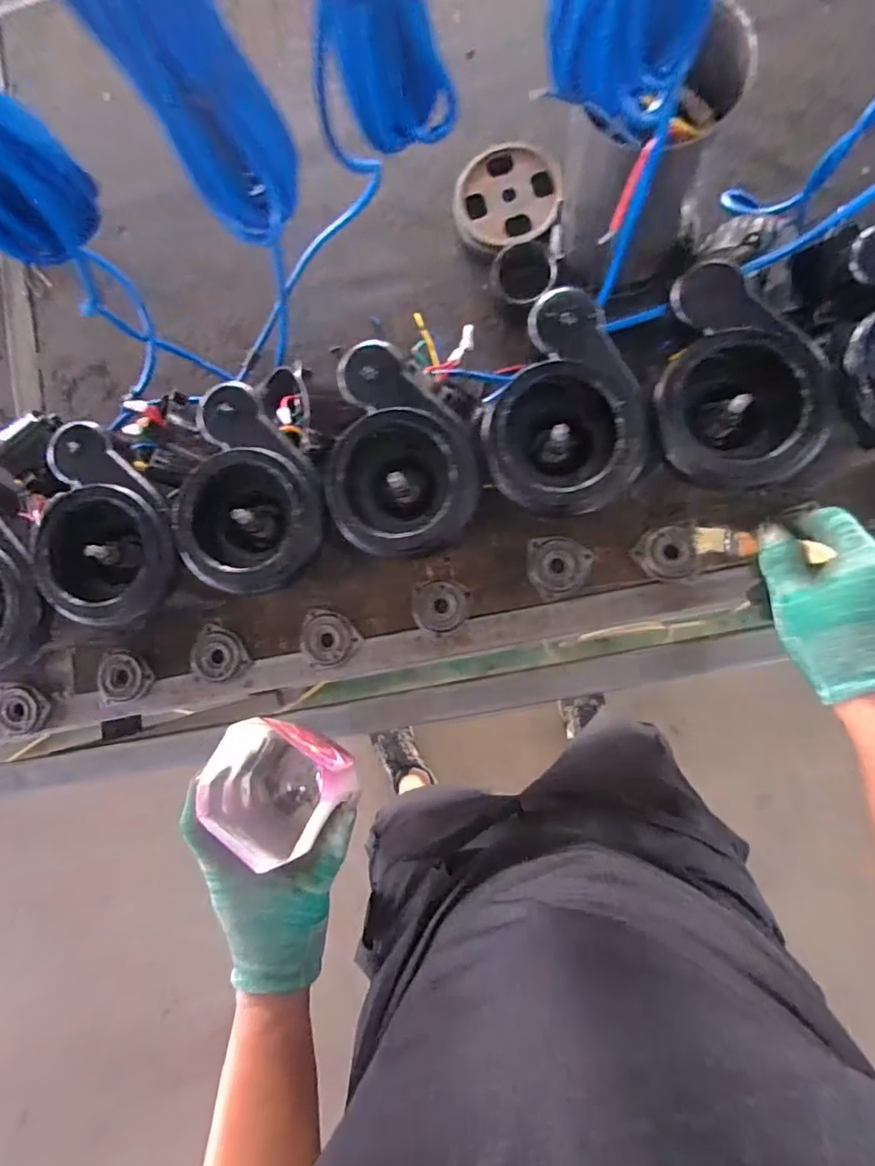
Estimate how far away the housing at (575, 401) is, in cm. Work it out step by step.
Endpoints: (564, 288), (564, 515)
True size ≈ 17.7 cm
Apparent size = 515 - 288 = 227 px
Focal length ≈ 540 px
Depth = focal length · true size / apparent size = 540 · 17.7 / 227 = 42.1 cm
